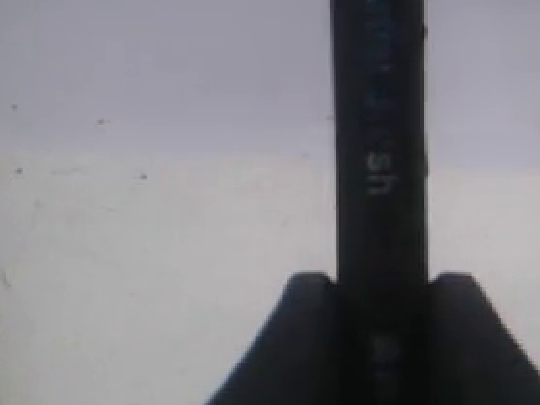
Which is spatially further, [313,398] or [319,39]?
[319,39]

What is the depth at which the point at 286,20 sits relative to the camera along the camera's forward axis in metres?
0.163

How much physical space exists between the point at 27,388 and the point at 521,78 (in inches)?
4.29

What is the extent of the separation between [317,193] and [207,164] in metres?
0.020

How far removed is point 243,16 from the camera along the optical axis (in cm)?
16.3

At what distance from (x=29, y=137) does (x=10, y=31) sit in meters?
0.019

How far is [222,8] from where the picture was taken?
0.163m

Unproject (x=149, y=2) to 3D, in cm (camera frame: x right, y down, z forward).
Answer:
(-2.1, -3.4, 16.3)

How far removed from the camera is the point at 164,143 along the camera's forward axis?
0.172 metres

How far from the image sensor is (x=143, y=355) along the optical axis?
18.7cm

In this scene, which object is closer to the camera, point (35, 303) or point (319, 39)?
point (319, 39)

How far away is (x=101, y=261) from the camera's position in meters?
0.181

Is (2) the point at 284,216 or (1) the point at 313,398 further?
(2) the point at 284,216

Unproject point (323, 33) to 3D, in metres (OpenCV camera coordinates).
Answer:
(0.009, -0.029, 0.163)

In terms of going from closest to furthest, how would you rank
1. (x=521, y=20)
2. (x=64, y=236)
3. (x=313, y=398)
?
(x=313, y=398) → (x=521, y=20) → (x=64, y=236)

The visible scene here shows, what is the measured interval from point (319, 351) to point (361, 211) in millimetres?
17

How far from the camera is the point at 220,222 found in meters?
0.177

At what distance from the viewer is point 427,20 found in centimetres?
16.1

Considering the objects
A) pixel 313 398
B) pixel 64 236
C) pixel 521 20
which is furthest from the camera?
pixel 64 236

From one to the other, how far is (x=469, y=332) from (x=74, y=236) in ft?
0.321

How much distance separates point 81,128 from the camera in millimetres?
172

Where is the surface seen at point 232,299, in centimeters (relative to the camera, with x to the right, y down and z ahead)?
(-0.7, 1.8, 18.2)
